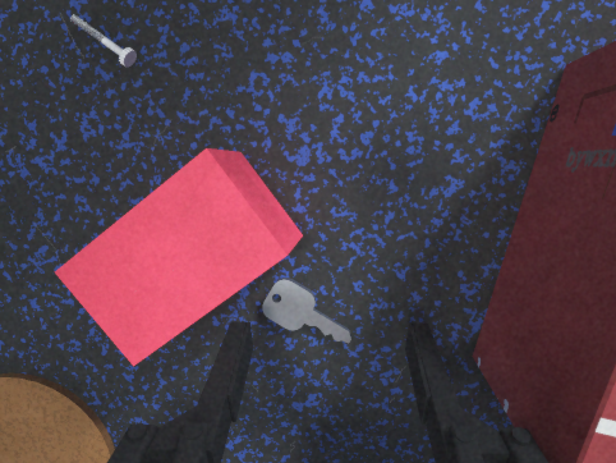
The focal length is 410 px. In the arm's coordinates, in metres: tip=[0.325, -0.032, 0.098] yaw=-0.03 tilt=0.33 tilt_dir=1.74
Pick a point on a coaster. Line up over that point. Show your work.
Coaster: at (49, 438)
Where the gripper would land: (333, 312)
Offset right in the picture ~ -0.137 m
Offset up in the picture ~ -0.068 m
Picture right, in the arm's axes = (cos(yaw), sin(yaw)) = (cos(-0.03), sin(-0.03)) = (1.000, -0.030)
Picture up, in the arm's axes = (-sin(yaw), cos(yaw)) = (0.030, 1.000)
Move = offset right * picture right + offset up * picture up = -0.137 * (1.000, -0.030) + (-0.068) * (0.030, 1.000) = (-0.139, -0.064) m
Goal = tip + move = (0.325, -0.032) + (-0.139, -0.064) = (0.186, -0.096) m
Distance to move = sqrt((-0.139)**2 + (-0.064)**2) = 0.153 m
Lined up before moving (within 0.02 m)? 0.153 >= 0.02, so no
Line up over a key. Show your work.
Key: at (300, 310)
Where the gripper would land: (333, 312)
Offset right in the picture ~ -0.014 m
Offset up in the picture ~ 0.002 m
Picture right, in the arm's axes = (cos(yaw), sin(yaw)) = (cos(-0.03), sin(-0.03)) = (1.000, -0.030)
Picture up, in the arm's axes = (-sin(yaw), cos(yaw)) = (0.030, 1.000)
Move = offset right * picture right + offset up * picture up = -0.014 * (1.000, -0.030) + 0.002 * (0.030, 1.000) = (-0.014, 0.002) m
Goal = tip + move = (0.325, -0.032) + (-0.014, 0.002) = (0.311, -0.030) m
Distance to move = sqrt((-0.014)**2 + 0.002**2) = 0.014 m
Lined up before moving (within 0.02 m)? 0.014 < 0.02, so yes
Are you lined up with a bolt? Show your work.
Bolt: at (124, 54)
Where the gripper would land: (333, 312)
Offset right in the picture ~ -0.081 m
Offset up in the picture ~ 0.104 m
Picture right, in the arm's axes = (cos(yaw), sin(yaw)) = (cos(-0.03), sin(-0.03)) = (1.000, -0.030)
Picture up, in the arm's axes = (-sin(yaw), cos(yaw)) = (0.030, 1.000)
Move = offset right * picture right + offset up * picture up = -0.081 * (1.000, -0.030) + 0.104 * (0.030, 1.000) = (-0.078, 0.106) m
Goal = tip + move = (0.325, -0.032) + (-0.078, 0.106) = (0.247, 0.074) m
Distance to move = sqrt((-0.078)**2 + 0.106**2) = 0.132 m
Lined up (within 0.02 m)? 0.132 >= 0.02, so no
